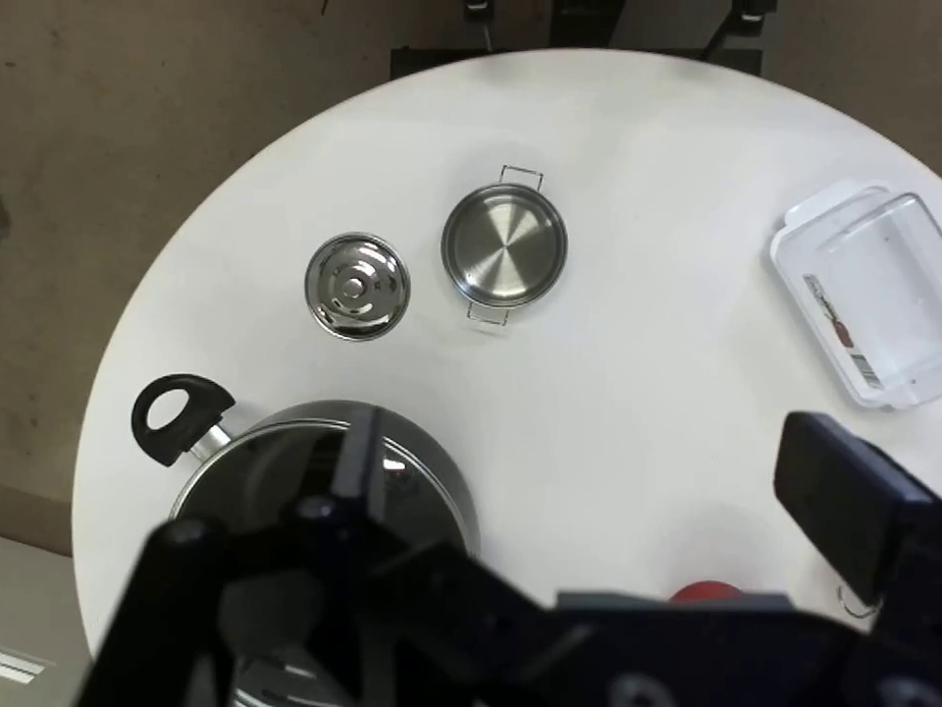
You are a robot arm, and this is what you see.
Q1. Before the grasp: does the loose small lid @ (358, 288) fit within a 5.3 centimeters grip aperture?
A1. No.

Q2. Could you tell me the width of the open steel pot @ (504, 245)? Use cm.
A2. I'd estimate 10.4 centimeters.

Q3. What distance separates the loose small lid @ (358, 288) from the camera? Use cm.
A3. Its depth is about 63.9 centimeters.

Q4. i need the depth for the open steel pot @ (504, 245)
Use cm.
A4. The depth is 60.2 centimeters.

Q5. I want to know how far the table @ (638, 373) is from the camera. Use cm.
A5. Roughly 62.3 centimeters from the viewpoint.

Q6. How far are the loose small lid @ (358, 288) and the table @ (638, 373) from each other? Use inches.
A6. That's roughly 10.1 inches.

